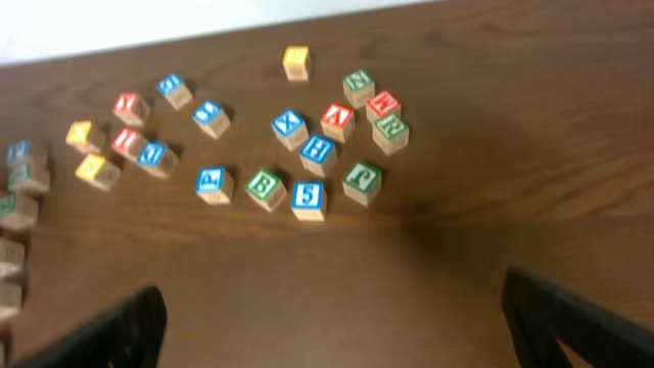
Given the gripper's current pointing direction, how far ahead of the fingertips is the yellow block @ (94, 162)? No need to be exact.
31 cm
Looking at the gripper, is the yellow block @ (94, 162) off to its left or its right?
left
